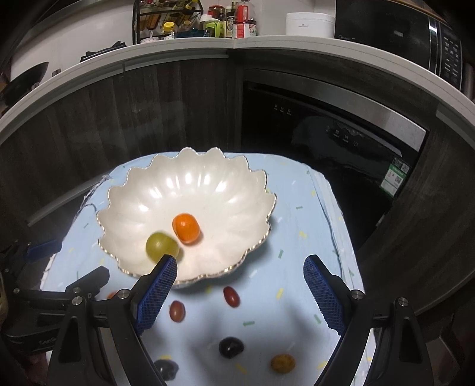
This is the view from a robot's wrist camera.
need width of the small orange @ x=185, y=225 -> 3.6 centimetres
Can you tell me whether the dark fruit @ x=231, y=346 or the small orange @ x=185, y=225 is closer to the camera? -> The dark fruit
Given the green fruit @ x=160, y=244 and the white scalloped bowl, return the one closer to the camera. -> The green fruit
